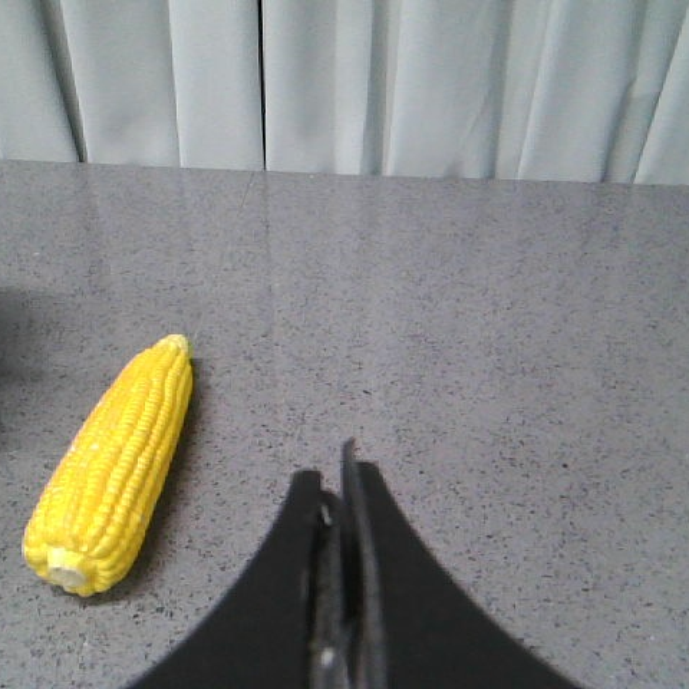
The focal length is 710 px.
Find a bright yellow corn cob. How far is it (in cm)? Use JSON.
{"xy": [91, 517], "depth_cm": 31.5}
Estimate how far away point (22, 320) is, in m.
0.517
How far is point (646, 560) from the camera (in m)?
0.355
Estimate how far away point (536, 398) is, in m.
0.456
